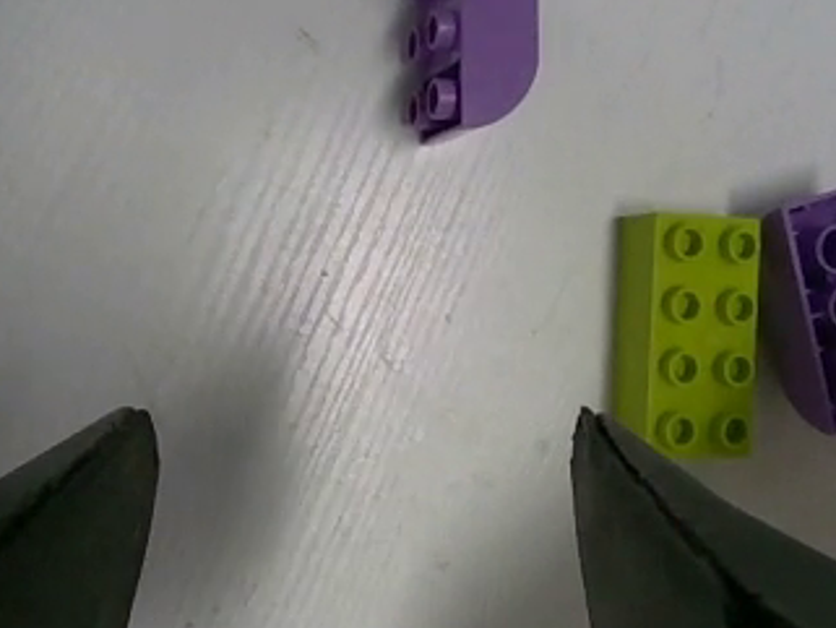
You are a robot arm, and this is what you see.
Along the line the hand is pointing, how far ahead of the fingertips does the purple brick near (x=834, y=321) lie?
3.6 inches
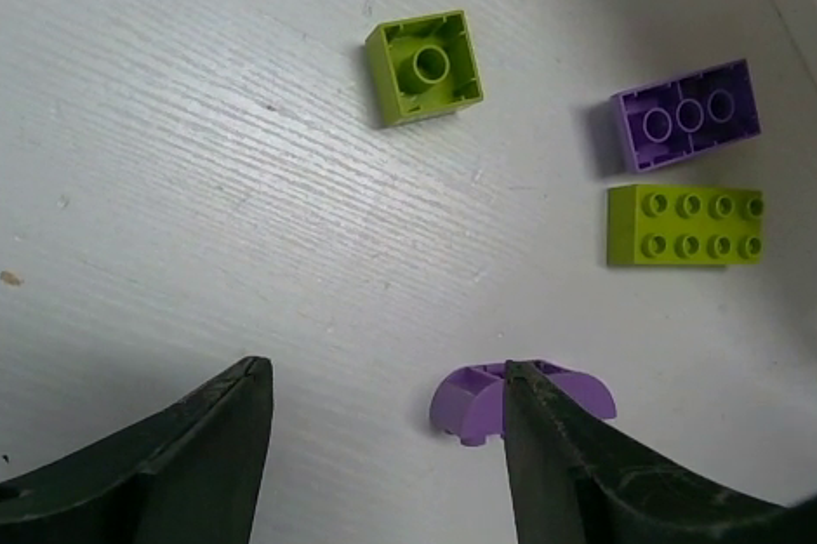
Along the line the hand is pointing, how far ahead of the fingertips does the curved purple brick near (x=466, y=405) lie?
1.6 inches
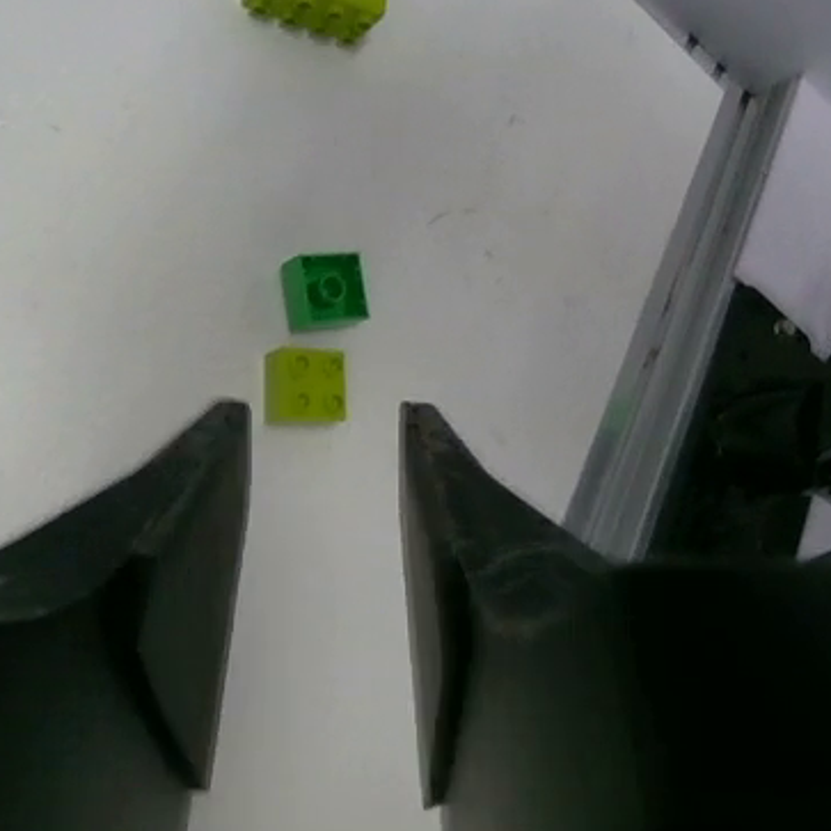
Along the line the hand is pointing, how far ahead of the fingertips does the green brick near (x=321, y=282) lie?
7.4 inches
